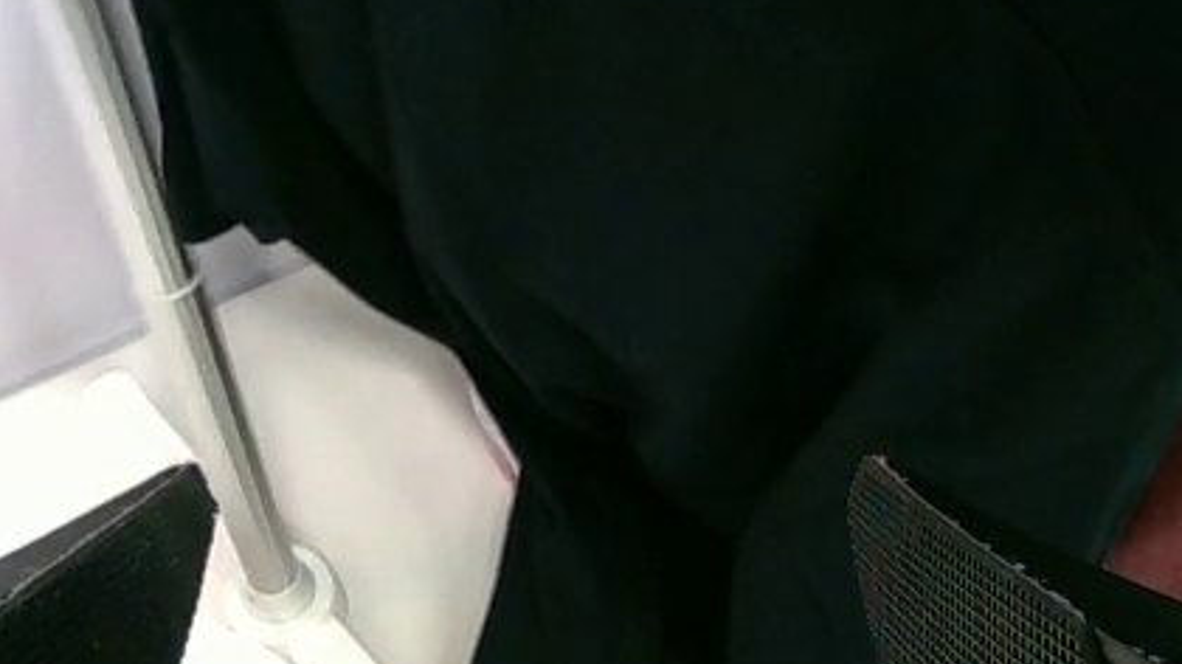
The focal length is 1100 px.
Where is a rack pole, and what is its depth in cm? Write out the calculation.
Position in the image: (94, 52)
Opposite edges: (87, 155), (157, 132)
Span in the image = √((157 − 87)² + (155 − 132)²) = 74 px
Real span ≈ 2.1 cm
Distance = focal length × real span / span in the image = 1100 × 2.1 / 74 = 31.2 cm
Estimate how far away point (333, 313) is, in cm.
68.6
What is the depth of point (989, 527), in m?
0.115
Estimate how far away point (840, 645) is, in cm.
35.1
